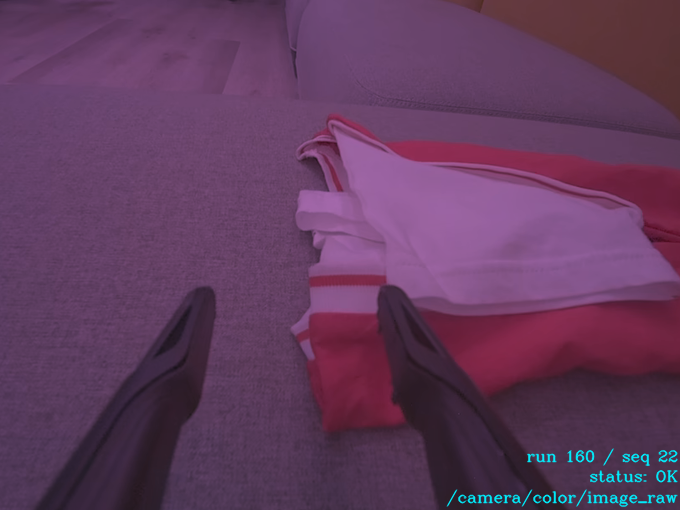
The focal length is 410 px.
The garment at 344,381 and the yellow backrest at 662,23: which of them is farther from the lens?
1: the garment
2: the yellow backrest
2
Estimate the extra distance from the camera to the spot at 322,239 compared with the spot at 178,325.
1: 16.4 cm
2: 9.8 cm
2
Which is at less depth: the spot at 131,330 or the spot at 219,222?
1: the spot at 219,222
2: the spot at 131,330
2
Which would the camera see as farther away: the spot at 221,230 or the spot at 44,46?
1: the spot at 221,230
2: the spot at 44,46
2
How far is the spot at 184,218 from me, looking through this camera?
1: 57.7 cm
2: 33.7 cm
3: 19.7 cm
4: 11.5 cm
3
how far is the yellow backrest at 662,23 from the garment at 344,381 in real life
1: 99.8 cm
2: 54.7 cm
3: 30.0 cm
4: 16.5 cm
1
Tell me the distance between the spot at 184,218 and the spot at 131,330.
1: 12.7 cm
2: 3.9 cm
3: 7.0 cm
3
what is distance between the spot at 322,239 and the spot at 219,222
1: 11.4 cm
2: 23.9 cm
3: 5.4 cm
3
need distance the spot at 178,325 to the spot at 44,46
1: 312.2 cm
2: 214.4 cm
2
